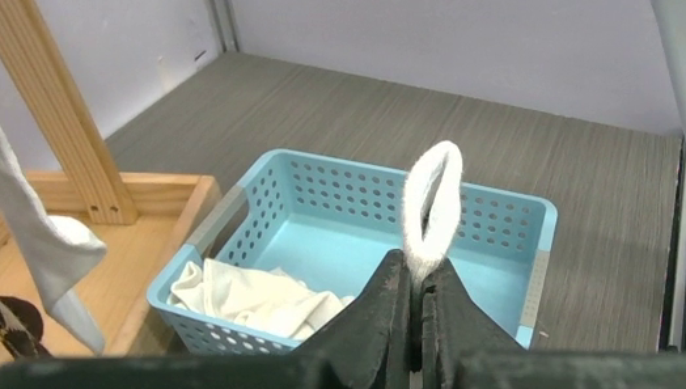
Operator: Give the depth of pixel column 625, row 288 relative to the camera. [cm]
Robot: The camera is 50.7 cm from pixel column 625, row 288.
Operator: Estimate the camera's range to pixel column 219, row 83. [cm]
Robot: Around 88.6 cm.
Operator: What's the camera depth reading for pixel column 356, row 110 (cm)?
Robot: 79.0 cm.
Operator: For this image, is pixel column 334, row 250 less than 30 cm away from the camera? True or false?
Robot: False.
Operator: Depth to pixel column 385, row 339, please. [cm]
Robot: It's about 8.7 cm away.
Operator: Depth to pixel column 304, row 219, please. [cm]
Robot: It's about 62.7 cm away.
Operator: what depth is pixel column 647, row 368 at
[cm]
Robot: Estimated at 3.1 cm.
